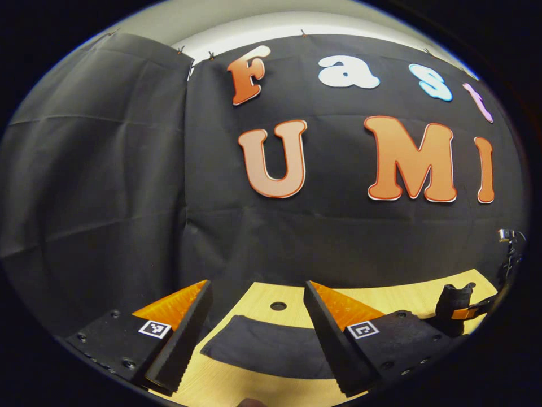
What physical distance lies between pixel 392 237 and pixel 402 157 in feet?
0.969

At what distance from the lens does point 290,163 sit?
1.851ft

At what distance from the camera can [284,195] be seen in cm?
59.3

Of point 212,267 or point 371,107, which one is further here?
point 212,267

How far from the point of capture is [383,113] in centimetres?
43.0

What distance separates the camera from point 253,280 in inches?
26.88

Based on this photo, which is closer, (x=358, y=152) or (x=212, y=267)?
(x=358, y=152)

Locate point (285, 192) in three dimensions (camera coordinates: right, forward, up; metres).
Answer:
(0.048, 0.590, 0.041)

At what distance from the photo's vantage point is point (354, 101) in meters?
0.448

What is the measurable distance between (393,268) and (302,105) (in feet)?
2.352

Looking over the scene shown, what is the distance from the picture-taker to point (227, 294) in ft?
2.362

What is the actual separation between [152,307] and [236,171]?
64.4 cm

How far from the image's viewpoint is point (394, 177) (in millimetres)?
469

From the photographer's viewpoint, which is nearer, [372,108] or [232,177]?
[372,108]

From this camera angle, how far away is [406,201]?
0.472 m

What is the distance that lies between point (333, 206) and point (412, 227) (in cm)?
31.0

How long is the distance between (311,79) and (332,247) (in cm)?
65.3

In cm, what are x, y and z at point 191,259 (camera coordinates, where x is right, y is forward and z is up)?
(-36.8, 75.1, -29.7)

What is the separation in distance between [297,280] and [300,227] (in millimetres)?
242

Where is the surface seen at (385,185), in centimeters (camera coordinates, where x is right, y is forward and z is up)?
(36.1, 48.2, 6.6)

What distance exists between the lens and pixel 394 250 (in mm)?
506
